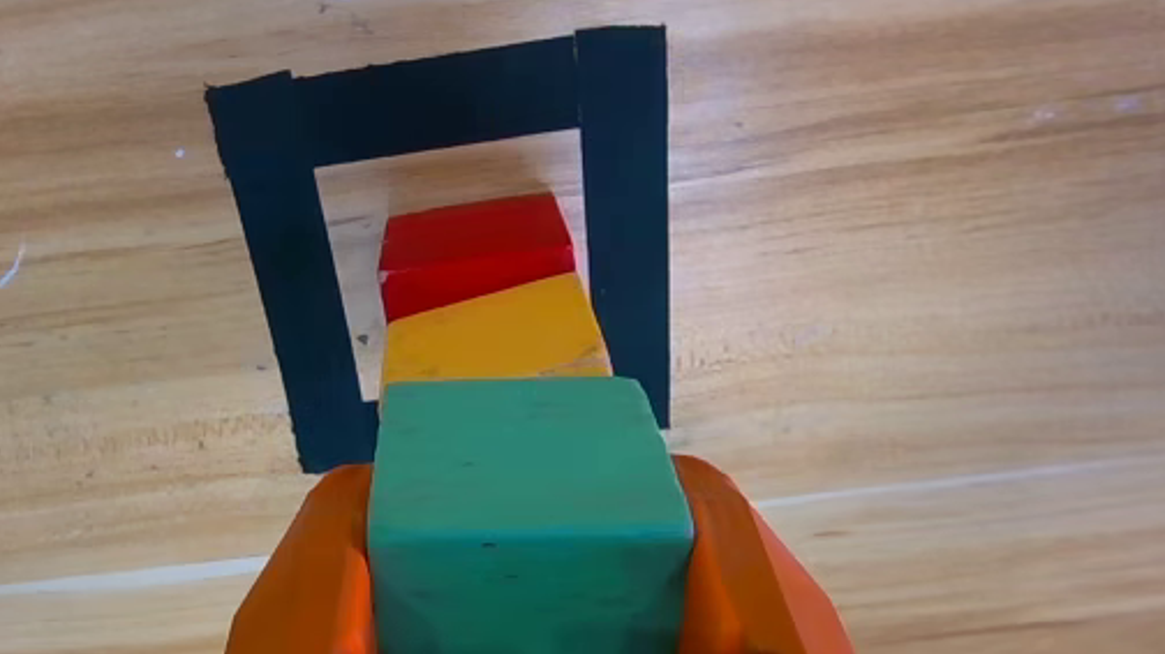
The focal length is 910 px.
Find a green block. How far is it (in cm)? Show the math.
Pixel: (532, 528)
Edges: (371, 559), (690, 550)
Apparent span = √((690 − 371)² + (559 − 550)²) = 319 px
True span ≈ 4.0 cm
Distance = focal length × true span ÷ apparent span = 910 × 4.0 ÷ 319 = 11.4 cm
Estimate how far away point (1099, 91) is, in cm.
20.4
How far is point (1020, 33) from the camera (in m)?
0.197
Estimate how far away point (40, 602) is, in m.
0.277
